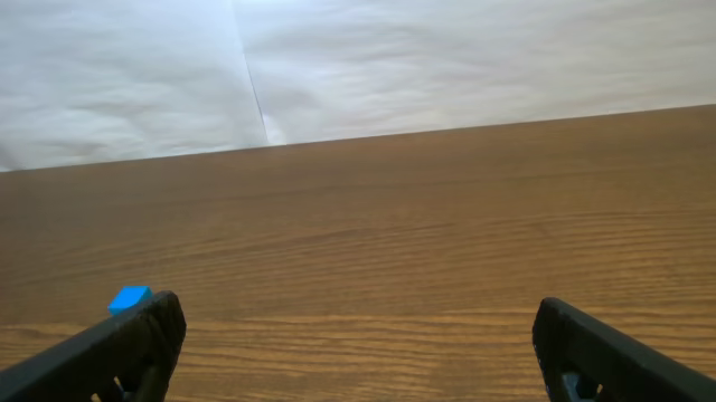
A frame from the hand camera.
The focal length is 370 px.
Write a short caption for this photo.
Robot gripper over a wooden table
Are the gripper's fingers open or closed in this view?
The gripper's fingers are open, with a wide gap between them.
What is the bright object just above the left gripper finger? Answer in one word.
Block
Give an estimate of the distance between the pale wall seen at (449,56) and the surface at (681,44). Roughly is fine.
325 millimetres.
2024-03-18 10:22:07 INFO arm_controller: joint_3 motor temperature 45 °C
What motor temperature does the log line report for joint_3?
45 °C
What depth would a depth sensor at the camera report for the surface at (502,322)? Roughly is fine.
292 millimetres.
